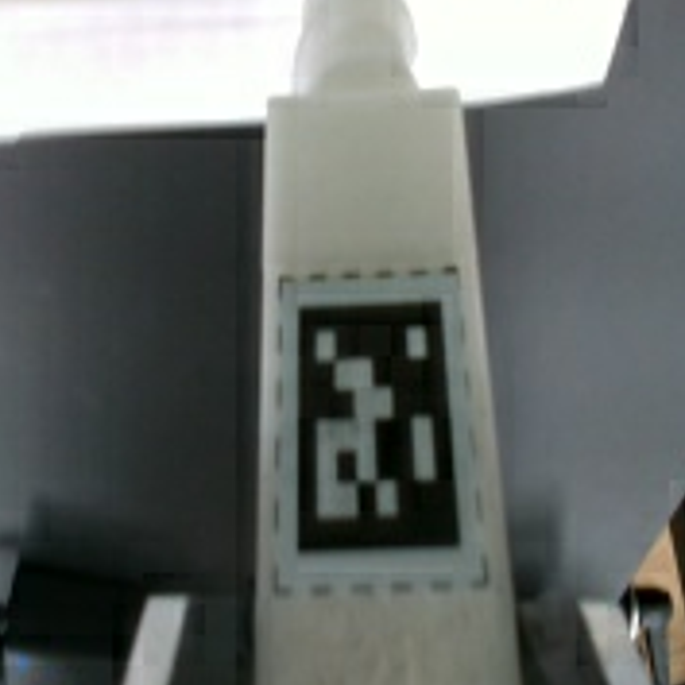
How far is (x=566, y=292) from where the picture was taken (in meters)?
0.278

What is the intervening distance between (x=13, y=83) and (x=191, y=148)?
0.220 feet

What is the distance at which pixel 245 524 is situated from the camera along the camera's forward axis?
37.6 centimetres

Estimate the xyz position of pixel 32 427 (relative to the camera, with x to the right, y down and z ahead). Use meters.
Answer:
(-0.156, 0.024, 0.307)

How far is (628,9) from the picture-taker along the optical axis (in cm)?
20.4

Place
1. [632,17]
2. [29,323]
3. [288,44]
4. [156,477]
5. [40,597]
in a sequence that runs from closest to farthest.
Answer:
[288,44] < [632,17] < [29,323] < [156,477] < [40,597]

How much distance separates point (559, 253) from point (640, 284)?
0.044m

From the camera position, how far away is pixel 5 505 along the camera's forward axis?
1.135ft

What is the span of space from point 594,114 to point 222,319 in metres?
0.159

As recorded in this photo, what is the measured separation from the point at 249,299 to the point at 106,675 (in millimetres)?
216

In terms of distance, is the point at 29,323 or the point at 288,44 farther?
the point at 29,323

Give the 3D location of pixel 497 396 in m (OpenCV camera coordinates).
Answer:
(0.081, 0.016, 0.321)

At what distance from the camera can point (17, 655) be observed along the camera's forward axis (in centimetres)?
37.0

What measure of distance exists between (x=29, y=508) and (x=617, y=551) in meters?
0.380

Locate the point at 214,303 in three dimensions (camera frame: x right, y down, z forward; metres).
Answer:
(-0.056, -0.010, 0.266)

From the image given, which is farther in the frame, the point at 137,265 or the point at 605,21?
the point at 137,265

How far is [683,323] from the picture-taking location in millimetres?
296

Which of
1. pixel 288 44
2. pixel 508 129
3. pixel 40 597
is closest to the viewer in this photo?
pixel 288 44

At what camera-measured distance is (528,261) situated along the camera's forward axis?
266 millimetres

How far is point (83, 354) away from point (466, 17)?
197 millimetres

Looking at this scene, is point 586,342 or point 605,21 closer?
point 605,21

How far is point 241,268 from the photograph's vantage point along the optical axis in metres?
0.256

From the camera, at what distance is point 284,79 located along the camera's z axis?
6.61 inches
